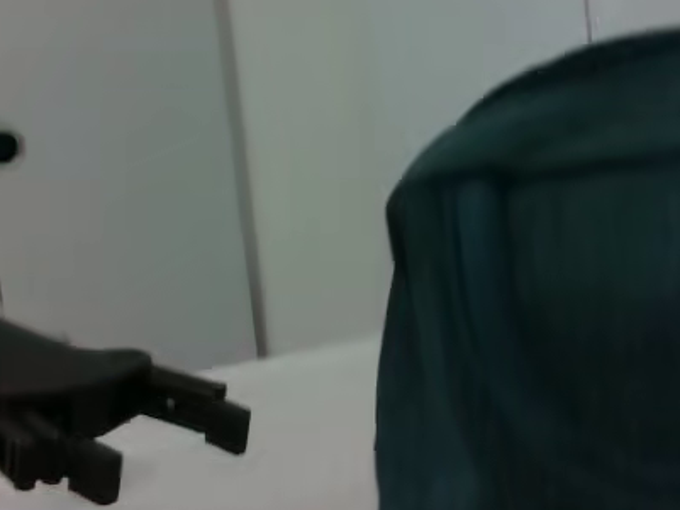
I'd like the distance from the camera to the spot at pixel 100,109.
a) 8.8 ft b) 2.6 ft c) 1.4 ft d) 4.8 ft
=> d) 4.8 ft
Range to the spot at pixel 207,285?
a) 8.5 ft b) 5.0 ft c) 2.9 ft d) 14.6 ft
=> b) 5.0 ft
Estimate the camera's range to the spot at pixel 243,336.
a) 8.7 ft b) 5.0 ft
=> b) 5.0 ft
Estimate the distance from the camera to the spot at pixel 217,185.
a) 16.5 ft b) 4.9 ft c) 9.0 ft d) 2.7 ft
=> b) 4.9 ft
I need to know: is the spot at pixel 168,183 over 3 ft from the camera?
a) Yes b) No
=> a) Yes
What is the depth value of the spot at pixel 317,126?
a) 2.3 ft b) 3.9 ft
=> b) 3.9 ft
What's the distance from my viewpoint to the spot at pixel 134,310?
a) 2.3 ft b) 3.4 ft c) 4.9 ft
=> c) 4.9 ft
